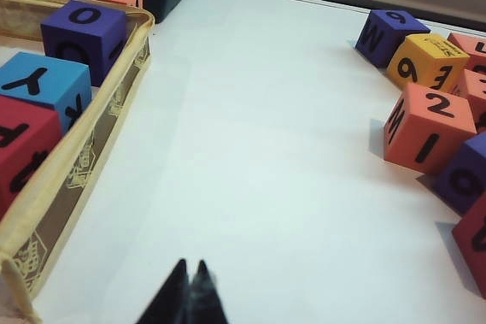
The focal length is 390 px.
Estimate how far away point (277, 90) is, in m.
0.38
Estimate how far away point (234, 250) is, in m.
0.23
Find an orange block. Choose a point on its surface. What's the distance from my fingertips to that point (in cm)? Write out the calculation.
Where the fingertips would meet: pixel (190, 275), depth ≈ 9.5 cm
Orange block: pixel (429, 123), depth ≈ 29.4 cm
Forward = object depth - fingertip depth = 29.4 - 9.5 = 19.9 cm
Right of the fingertips ≈ 16.0 cm
Down from the fingertips ≈ -3.5 cm
Total distance = √(forward² + right² + down²) = √(19.9² + 16.0² + (-3.5)²) = 25.8 cm
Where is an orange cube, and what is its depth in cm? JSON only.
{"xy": [480, 48], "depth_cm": 42.0}
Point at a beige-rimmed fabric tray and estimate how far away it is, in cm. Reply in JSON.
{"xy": [26, 243], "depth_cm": 18.3}
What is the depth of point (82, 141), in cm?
22.1
